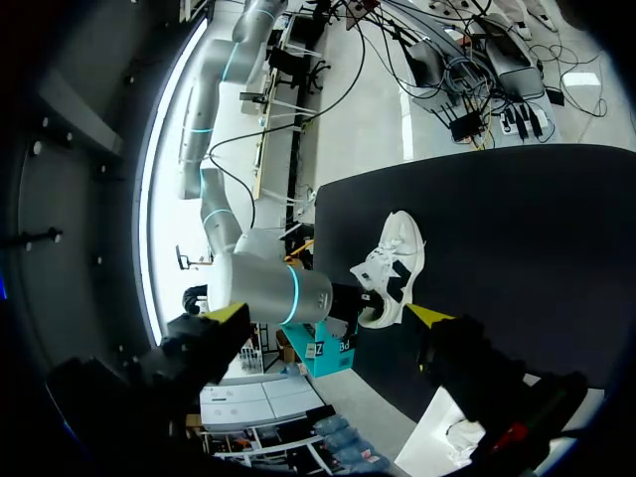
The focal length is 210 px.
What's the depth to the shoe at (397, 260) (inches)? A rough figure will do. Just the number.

17

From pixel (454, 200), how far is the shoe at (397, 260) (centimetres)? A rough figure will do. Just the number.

18

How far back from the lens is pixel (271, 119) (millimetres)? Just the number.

3100

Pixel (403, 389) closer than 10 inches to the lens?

no

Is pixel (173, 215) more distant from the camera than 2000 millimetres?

yes

